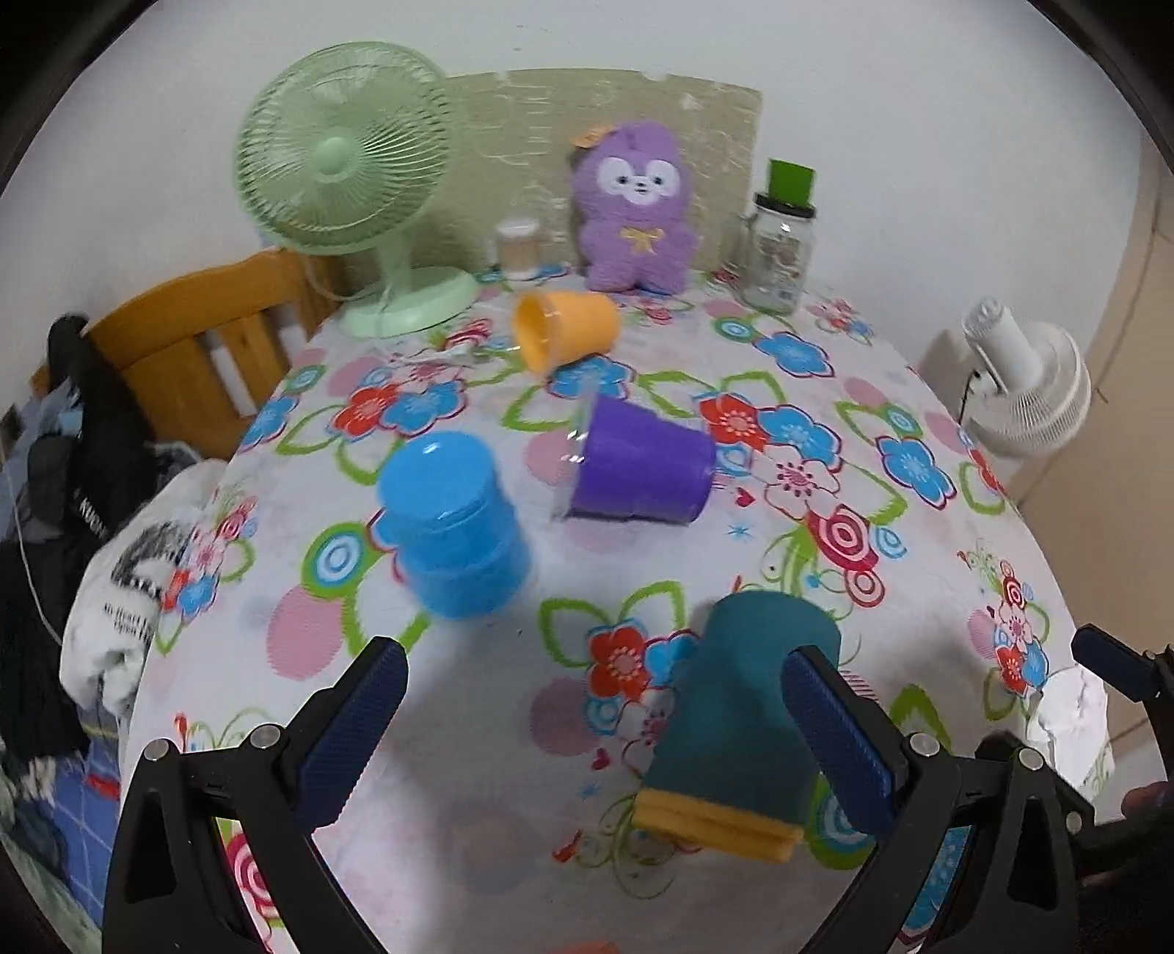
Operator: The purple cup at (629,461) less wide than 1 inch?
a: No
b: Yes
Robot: a
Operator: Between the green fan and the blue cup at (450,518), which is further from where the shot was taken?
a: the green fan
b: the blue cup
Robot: a
